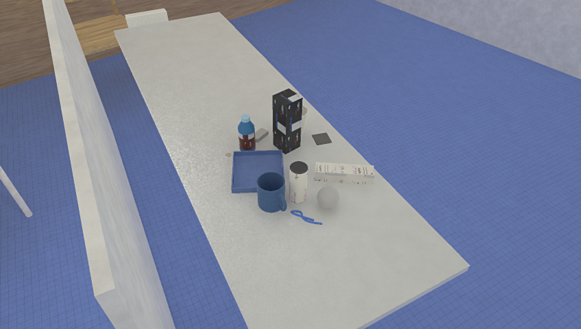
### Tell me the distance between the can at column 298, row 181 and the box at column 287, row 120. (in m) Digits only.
0.24

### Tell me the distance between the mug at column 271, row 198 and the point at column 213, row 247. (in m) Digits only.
0.21

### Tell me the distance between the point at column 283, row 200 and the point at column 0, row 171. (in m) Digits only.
1.40

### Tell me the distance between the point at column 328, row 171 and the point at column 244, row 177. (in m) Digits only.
0.27

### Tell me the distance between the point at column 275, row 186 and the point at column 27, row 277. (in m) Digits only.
1.26

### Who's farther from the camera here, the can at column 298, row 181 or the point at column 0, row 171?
point at column 0, row 171

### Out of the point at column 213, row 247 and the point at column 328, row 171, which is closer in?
point at column 213, row 247

